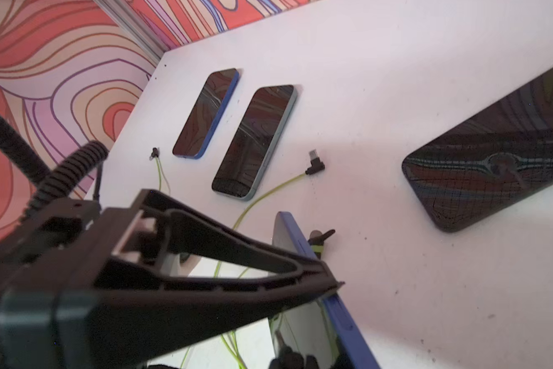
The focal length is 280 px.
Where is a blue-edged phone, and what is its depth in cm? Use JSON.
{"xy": [203, 120], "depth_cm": 42.8}
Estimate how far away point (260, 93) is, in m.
0.379
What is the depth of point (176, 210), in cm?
11.0
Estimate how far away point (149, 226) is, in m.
0.097
